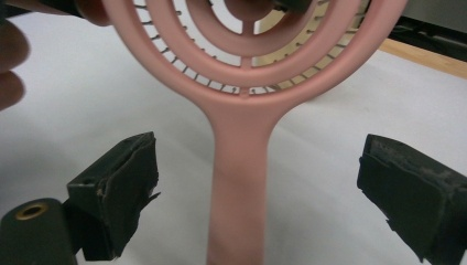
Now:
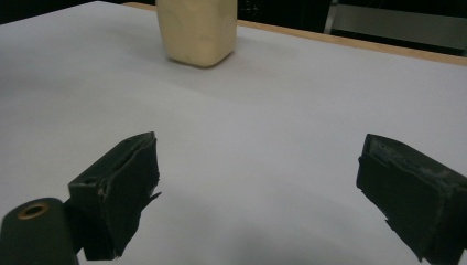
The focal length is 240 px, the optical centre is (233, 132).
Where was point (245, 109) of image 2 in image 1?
hidden
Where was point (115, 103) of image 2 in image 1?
[207, 142]
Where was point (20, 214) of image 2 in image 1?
on the gripper
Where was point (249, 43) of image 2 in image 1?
hidden
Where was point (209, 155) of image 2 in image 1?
[334, 249]
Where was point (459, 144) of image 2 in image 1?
out of view
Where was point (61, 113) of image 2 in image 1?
hidden
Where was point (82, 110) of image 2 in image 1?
[172, 149]
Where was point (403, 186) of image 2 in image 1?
on the gripper
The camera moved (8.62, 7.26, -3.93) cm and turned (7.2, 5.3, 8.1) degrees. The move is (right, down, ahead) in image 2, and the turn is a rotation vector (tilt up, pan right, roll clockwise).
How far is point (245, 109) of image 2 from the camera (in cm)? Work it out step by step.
In image 1: hidden, so can't triangulate
Depth by eye ≈ 24.6 cm
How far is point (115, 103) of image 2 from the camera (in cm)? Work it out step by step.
In image 1: (207, 142)
Lens distortion: small
Without the rotation = (207, 142) rotated by (-7.2, -5.3, -8.1) degrees = (188, 178)
Shift in y = 178 − 103 = 75 px
Pixels from centre = 178 − 132 = 46 px
Depth = (focal length × move down − pixels from centre × move ahead) / shift = (240 × 7.26 − 46 × (-3.93)) / 75 = (1742.4 − (-180.78)) / 75 = 1923.18 / 75 = 25.6 cm
